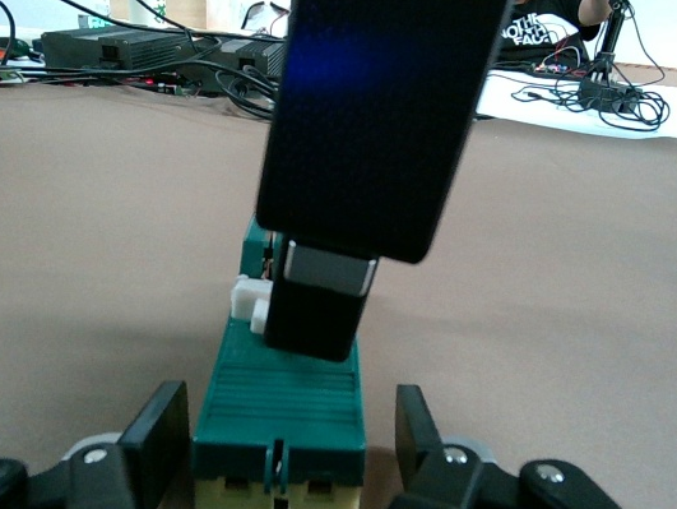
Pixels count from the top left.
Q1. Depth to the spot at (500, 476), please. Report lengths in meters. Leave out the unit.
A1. 0.114

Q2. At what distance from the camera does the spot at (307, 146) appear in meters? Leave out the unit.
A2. 0.102

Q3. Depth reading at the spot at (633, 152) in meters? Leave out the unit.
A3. 0.532

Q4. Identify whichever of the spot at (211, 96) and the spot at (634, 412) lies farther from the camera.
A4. spot at (211, 96)

